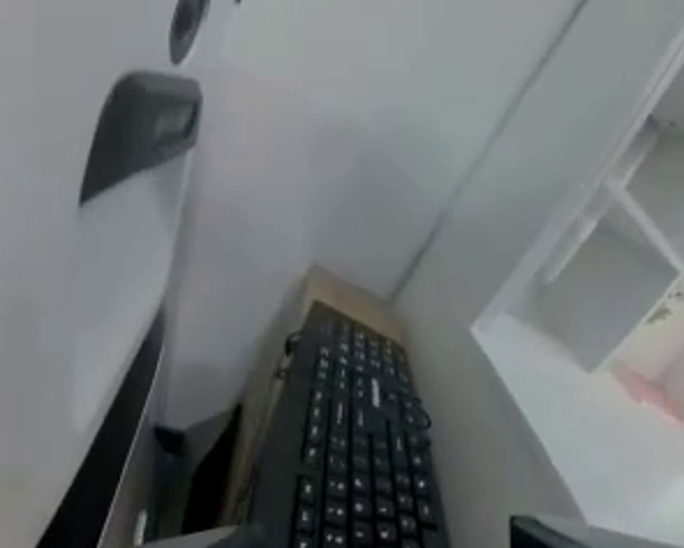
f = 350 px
Estimate the distance that separates point (x=433, y=206) and point (x=555, y=211). (Unit: cm) 25
Estimate the distance that separates point (x=246, y=294) and point (x=225, y=52). (Unit: cm) 39
Estimate the distance that separates point (x=393, y=195) and point (x=662, y=174). (Unit: cm) 50
Compute the depth of point (x=662, y=174) in camera coordinates. (Unit: cm) 50
Point (x=246, y=294) vs point (x=555, y=211), which is nearer the lens? point (x=555, y=211)
